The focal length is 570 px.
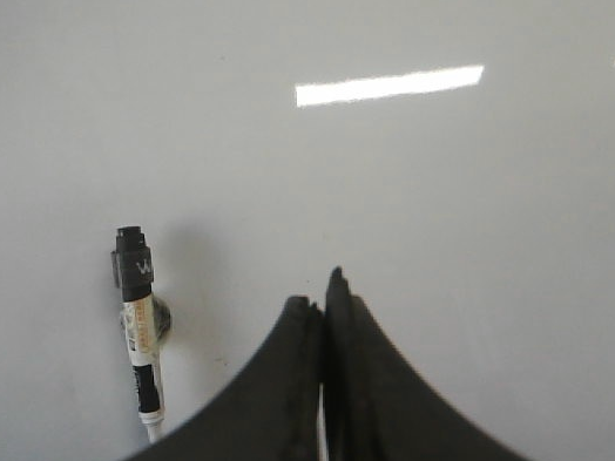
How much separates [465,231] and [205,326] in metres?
0.18

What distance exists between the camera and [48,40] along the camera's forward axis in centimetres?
33.3

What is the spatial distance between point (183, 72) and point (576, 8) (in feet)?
0.81

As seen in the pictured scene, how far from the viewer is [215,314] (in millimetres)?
368

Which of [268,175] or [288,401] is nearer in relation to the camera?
[288,401]

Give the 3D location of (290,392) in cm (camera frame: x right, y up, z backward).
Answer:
(-0.2, -2.3, -8.4)

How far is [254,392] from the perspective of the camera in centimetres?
8.3

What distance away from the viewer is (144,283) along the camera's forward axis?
1.107ft

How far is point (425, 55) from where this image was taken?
0.35 meters

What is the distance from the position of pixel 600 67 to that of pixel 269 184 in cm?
22.2

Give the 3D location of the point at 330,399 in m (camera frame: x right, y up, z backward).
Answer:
(0.004, -0.031, -0.109)

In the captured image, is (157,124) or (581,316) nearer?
(157,124)

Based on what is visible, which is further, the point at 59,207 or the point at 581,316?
the point at 581,316

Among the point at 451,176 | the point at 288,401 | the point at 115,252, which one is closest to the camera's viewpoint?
the point at 288,401

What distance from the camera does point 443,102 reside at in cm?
35.7

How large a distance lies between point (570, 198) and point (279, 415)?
1.133ft

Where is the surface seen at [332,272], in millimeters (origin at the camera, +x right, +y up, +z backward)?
(16, -27, -364)

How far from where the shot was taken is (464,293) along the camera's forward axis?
0.38 meters

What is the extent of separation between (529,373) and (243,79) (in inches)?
10.57

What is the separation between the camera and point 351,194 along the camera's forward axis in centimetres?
36.2

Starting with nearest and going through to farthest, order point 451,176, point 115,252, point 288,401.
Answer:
1. point 288,401
2. point 115,252
3. point 451,176

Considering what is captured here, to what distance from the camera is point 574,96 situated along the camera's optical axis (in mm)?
360
